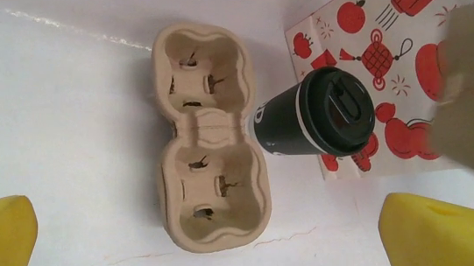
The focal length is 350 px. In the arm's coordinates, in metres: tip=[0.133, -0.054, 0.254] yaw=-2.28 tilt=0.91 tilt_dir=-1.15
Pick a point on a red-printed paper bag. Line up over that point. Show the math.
Red-printed paper bag: pixel (393, 40)
Spot straight below the gripper: (71, 211)
Offset right in the image: about 0.269 m
Offset up in the image: about 0.160 m
Image right, in the arm's axes = (cos(yaw), sin(yaw)) = (cos(-2.28), sin(-2.28)) = (-0.651, -0.759)
Image up, in the arm's axes = (-sin(yaw), cos(yaw)) = (0.759, -0.651)
Move = offset right * image right + offset up * image up = 0.269 * (-0.651, -0.759) + 0.160 * (0.759, -0.651) = (-0.054, -0.308) m
Goal = tip + move = (0.133, -0.054) + (-0.054, -0.308) = (0.079, -0.362) m
Distance to move = sqrt((-0.054)^2 + (-0.308)^2) = 0.313 m
Lined up before the move (within 0.02 m)? 0.313 >= 0.02, so no
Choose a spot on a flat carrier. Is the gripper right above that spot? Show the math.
Flat carrier: pixel (209, 146)
Spot straight below the gripper: (71, 211)
Offset right in the image: about 0.107 m
Offset up in the image: about 0.056 m
Image right, in the arm's axes = (cos(yaw), sin(yaw)) = (cos(-2.28), sin(-2.28)) = (-0.651, -0.759)
Image up, in the arm's axes = (-sin(yaw), cos(yaw)) = (0.759, -0.651)
Move = offset right * image right + offset up * image up = 0.107 * (-0.651, -0.759) + 0.056 * (0.759, -0.651) = (-0.027, -0.118) m
Goal = tip + move = (0.133, -0.054) + (-0.027, -0.118) = (0.106, -0.172) m
Distance to move = sqrt((-0.027)^2 + (-0.118)^2) = 0.121 m
Lined up (within 0.02 m)? 0.121 >= 0.02, so no
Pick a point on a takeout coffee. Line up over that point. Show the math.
Takeout coffee: pixel (314, 124)
Spot straight below the gripper: (71, 211)
Offset right in the image: about 0.184 m
Offset up in the image: about 0.072 m
Image right, in the arm's axes = (cos(yaw), sin(yaw)) = (cos(-2.28), sin(-2.28)) = (-0.651, -0.759)
Image up, in the arm's axes = (-sin(yaw), cos(yaw)) = (0.759, -0.651)
Move = offset right * image right + offset up * image up = 0.184 * (-0.651, -0.759) + 0.072 * (0.759, -0.651) = (-0.065, -0.187) m
Goal = tip + move = (0.133, -0.054) + (-0.065, -0.187) = (0.068, -0.241) m
Distance to move = sqrt((-0.065)^2 + (-0.187)^2) = 0.198 m
Lined up before the move (within 0.02 m)? 0.198 >= 0.02, so no
